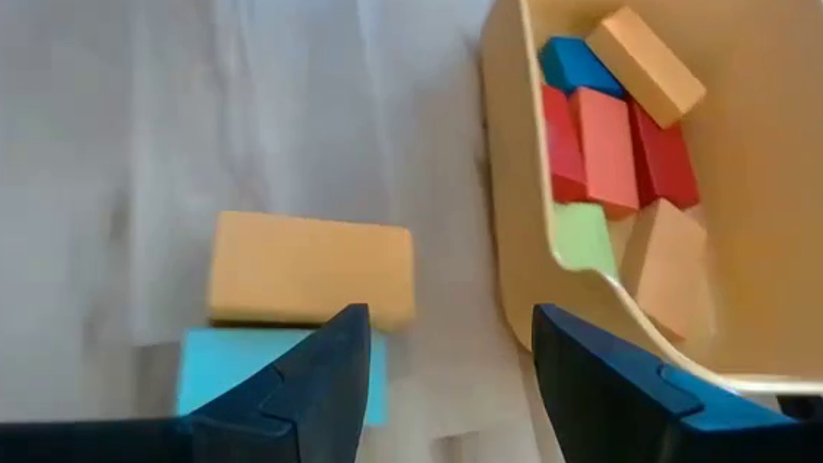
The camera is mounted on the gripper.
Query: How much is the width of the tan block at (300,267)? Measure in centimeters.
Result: 3.0 cm.
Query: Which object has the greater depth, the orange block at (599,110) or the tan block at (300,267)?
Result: The orange block.
